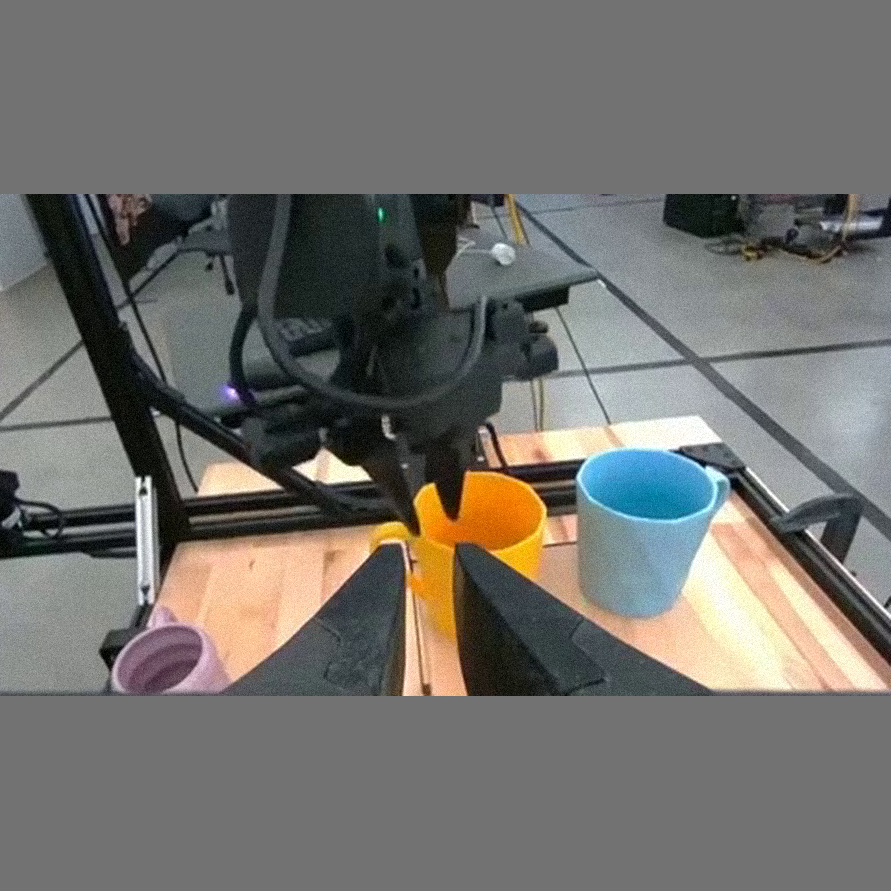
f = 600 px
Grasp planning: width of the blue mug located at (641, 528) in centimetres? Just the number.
9

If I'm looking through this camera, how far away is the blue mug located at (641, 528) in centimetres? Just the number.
38

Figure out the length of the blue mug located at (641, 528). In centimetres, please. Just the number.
12

